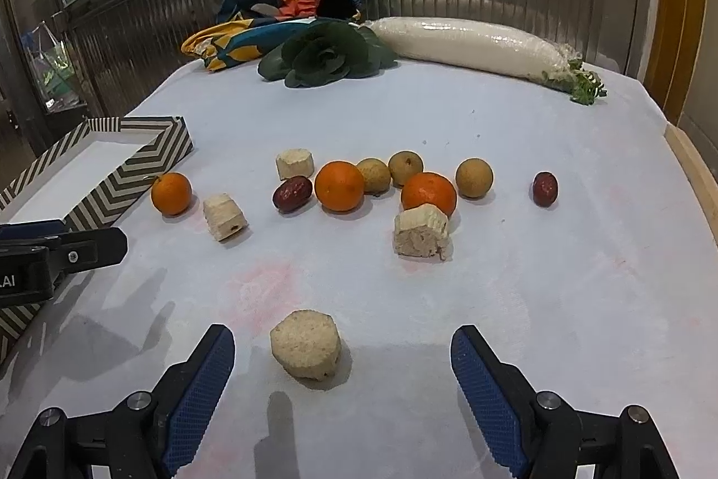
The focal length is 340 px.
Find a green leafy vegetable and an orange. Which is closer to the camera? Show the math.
Green leafy vegetable: pixel (329, 51), depth: about 39.0 cm
Orange: pixel (338, 181), depth: about 20.7 cm
Comparison: 20.7 < 39.0
Closer: orange
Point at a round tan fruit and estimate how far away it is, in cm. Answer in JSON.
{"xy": [474, 176], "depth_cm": 20.8}
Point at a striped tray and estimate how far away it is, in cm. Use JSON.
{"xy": [107, 199], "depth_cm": 23.3}
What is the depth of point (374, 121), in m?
0.306
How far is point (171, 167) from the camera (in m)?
0.293
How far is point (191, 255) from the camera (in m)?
0.211
